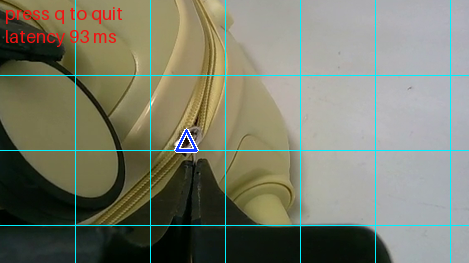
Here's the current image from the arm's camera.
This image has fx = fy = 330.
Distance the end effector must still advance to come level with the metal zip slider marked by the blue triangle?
0.7 cm
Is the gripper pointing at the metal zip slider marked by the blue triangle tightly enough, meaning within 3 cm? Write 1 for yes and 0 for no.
1
